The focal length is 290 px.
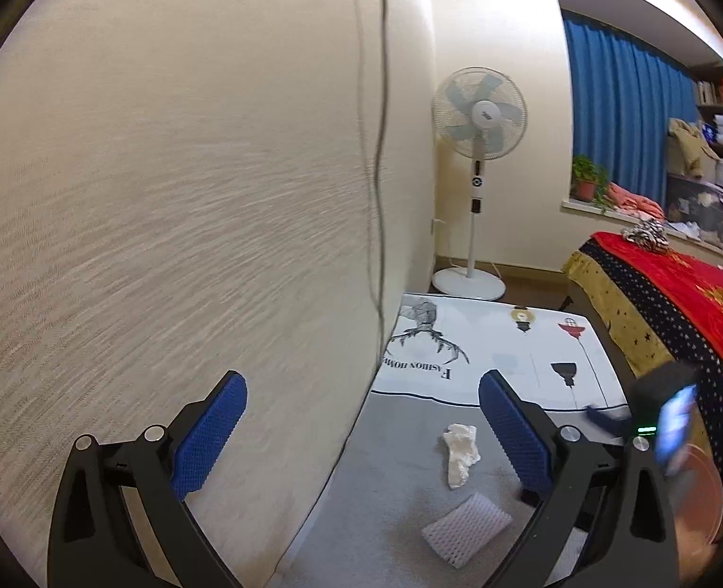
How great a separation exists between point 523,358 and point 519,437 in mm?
489

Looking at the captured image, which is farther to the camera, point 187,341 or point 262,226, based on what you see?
point 262,226

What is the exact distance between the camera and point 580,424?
32.4cm

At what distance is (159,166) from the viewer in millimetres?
85

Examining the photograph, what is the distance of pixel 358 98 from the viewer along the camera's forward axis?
0.879ft

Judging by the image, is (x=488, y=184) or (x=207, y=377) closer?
(x=207, y=377)

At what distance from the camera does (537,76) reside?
1018 mm

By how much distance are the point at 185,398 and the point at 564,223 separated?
180.0 cm

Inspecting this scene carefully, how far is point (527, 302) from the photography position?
1313 mm

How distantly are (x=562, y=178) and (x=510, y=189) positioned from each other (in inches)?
12.94

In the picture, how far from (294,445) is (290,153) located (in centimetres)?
22.9

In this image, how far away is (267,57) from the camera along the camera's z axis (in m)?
0.124

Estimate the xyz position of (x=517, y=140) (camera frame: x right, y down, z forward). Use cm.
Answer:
(68.9, -67.9, 103.4)

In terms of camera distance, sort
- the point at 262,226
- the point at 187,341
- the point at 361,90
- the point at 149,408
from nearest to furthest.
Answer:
the point at 149,408 < the point at 187,341 < the point at 262,226 < the point at 361,90

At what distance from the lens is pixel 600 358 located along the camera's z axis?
43.8 cm

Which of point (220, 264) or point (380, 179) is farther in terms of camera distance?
point (380, 179)

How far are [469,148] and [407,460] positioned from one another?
1264mm

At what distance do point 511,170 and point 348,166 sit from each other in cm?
141.8

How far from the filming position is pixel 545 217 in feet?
4.472

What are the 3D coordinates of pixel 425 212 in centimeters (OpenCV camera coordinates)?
(22.5, -28.7, 99.2)

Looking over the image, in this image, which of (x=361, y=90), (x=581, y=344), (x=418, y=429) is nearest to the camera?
(x=361, y=90)

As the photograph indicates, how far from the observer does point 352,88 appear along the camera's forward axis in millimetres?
246

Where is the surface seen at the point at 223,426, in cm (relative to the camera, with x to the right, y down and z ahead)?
(-5.0, 4.8, 9.0)
